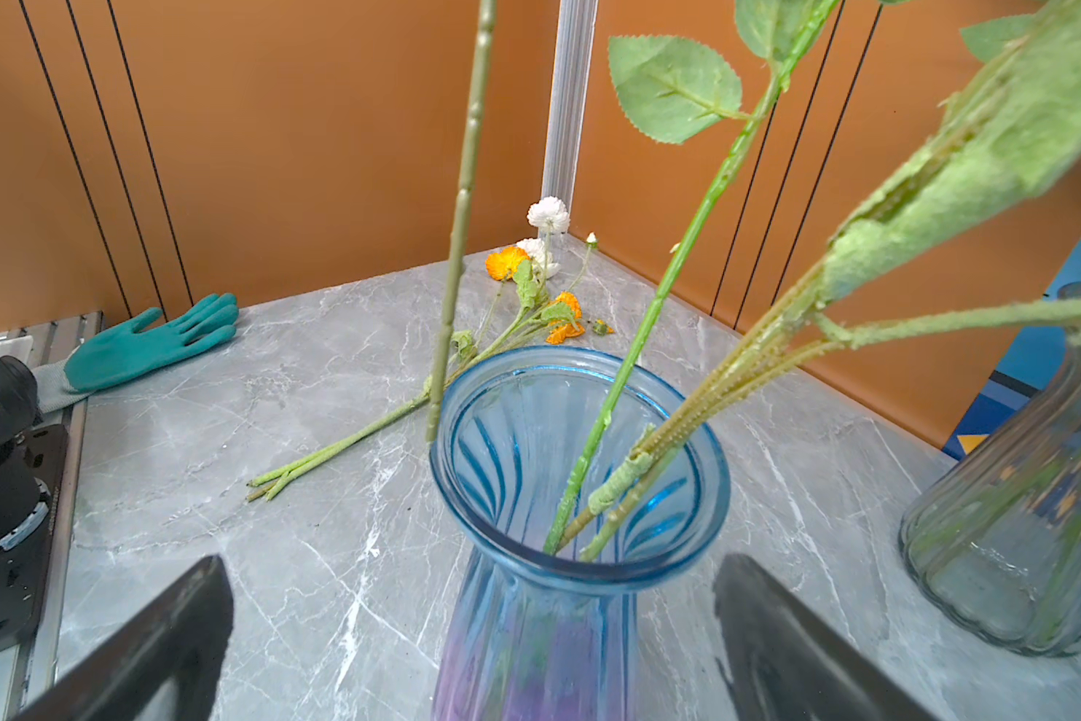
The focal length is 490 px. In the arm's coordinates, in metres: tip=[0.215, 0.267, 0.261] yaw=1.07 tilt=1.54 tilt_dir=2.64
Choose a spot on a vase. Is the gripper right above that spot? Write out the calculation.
Vase: at (535, 679)
Spot straight below the gripper: below the picture
Gap right in the picture ~ 0.025 m
Gap up in the picture ~ 0.039 m
Picture right, in the arm's axes = (cos(yaw), sin(yaw)) = (cos(1.07), sin(1.07)) = (0.480, 0.877)
Picture up, in the arm's axes = (-sin(yaw), cos(yaw)) = (-0.877, 0.480)
Move = gap right * picture right + gap up * picture up = 0.025 * (0.480, 0.877) + 0.039 * (-0.877, 0.480) = (-0.022, 0.041) m
Target = tip + move = (0.215, 0.267) + (-0.022, 0.041) = (0.193, 0.308) m
Length of the move = sqrt((-0.022)**2 + 0.041**2) = 0.047 m
Lined up (within 0.02 m)? 0.047 >= 0.02, so no
